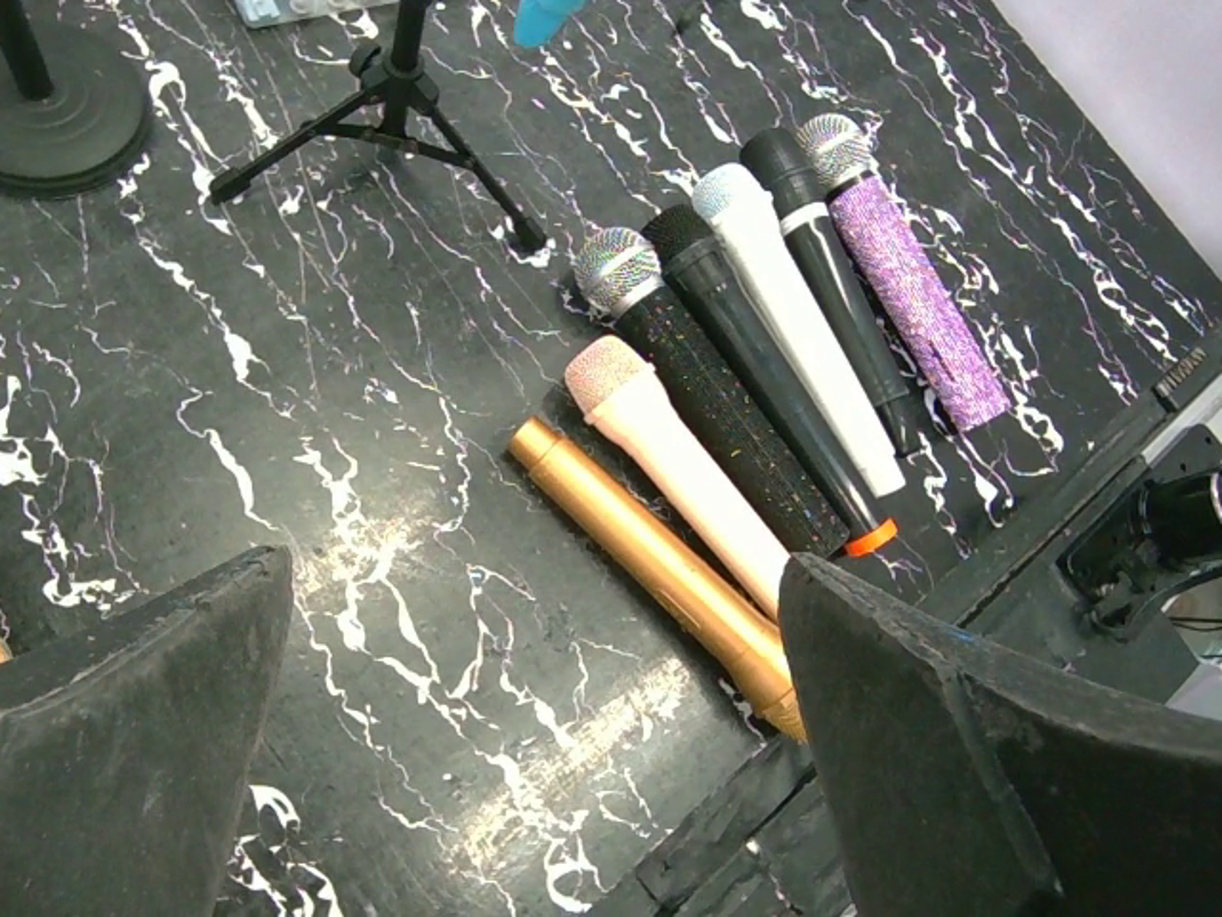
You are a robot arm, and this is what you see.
Tell me how wide the purple glitter microphone @ (871, 224) is. Answer in centimeters. Leave out the unit. Answer: 4.0
So how long's the purple glitter microphone @ (871, 224) (centimeters)? Leave out the unit. Answer: 23.6
What depth would a depth sensor at the camera report for the stand @ (39, 125) (centimeters)? Leave out the unit. Answer: 44.0
Checking: how far is the purple glitter microphone @ (871, 224) from my camera right now (centimeters)? Leave out the unit. Answer: 55.7
